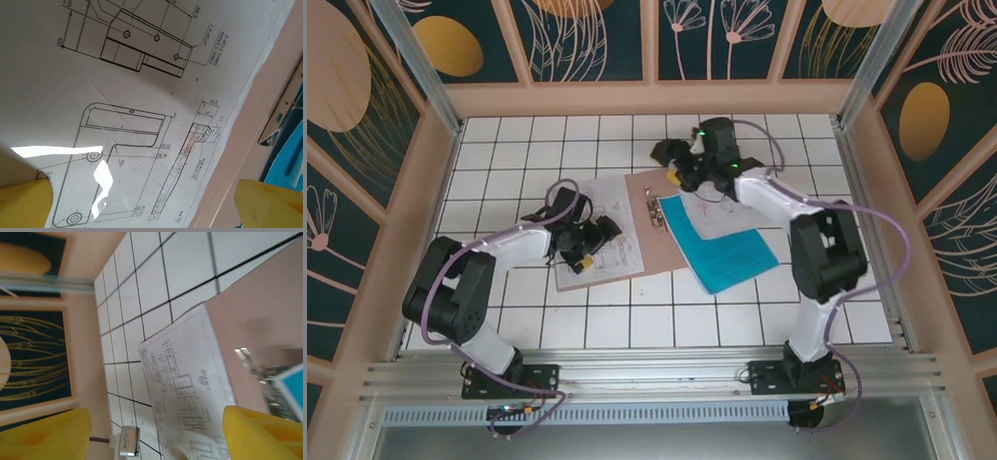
[request] If the gripper moves 4 centimeters in the direction it points, is it still short of the metal clip at (283,115), or not?
[reply] yes
[request] For alignment with the metal clip at (283,115), is a left correction of the hand required?
[reply] no
